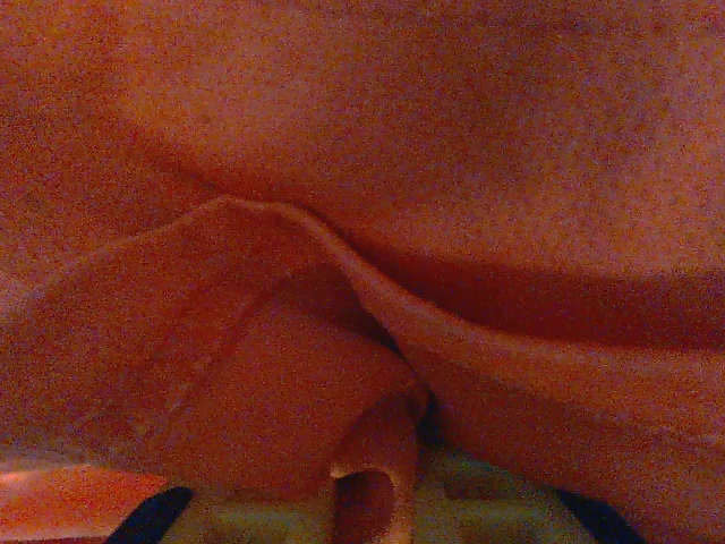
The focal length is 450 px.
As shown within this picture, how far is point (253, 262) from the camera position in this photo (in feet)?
0.269

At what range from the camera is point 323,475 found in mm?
62

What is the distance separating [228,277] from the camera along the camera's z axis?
8.1 cm

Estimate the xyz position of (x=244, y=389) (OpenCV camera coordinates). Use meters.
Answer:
(-0.019, 0.018, 0.069)

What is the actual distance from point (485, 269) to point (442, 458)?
32 mm

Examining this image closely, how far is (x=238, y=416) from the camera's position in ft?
0.221

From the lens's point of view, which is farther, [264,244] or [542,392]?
[264,244]

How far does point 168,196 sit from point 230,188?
0.014 meters

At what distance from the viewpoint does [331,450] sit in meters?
0.062

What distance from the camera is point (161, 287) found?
79 millimetres

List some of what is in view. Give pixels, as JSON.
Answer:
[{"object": "thick fold ridge", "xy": [341, 266]}]

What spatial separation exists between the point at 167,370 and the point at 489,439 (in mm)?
53

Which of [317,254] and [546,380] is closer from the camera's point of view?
[546,380]

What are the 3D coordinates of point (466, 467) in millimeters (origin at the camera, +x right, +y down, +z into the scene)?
(16, 30, 70)

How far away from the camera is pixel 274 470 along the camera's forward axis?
0.062 m

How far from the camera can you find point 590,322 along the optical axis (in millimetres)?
69

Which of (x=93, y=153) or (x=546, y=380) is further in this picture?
(x=93, y=153)

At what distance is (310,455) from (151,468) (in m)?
0.026
